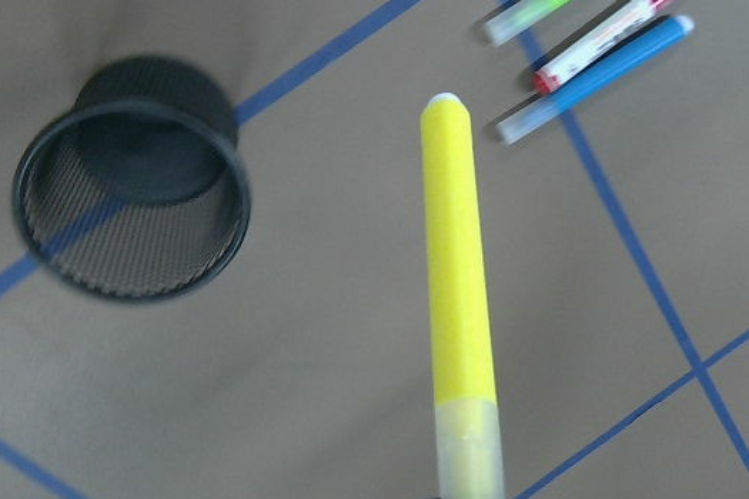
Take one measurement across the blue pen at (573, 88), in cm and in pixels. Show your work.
Physical span: about 14.5 cm
Edges: (499, 134), (688, 18)
Span in pixels = sqrt((688 - 499)^2 + (134 - 18)^2) = 222 px
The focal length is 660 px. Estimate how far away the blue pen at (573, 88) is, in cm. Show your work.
Distance from the camera = focal length * physical span / span in pixels = 660 * 14.5 / 222 = 43.1 cm
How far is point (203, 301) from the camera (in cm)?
39.8
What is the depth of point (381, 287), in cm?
43.5
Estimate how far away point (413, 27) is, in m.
0.381
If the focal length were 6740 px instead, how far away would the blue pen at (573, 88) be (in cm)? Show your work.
Distance from the camera = focal length * physical span / span in pixels = 6740 * 14.5 / 222 = 440.2 cm
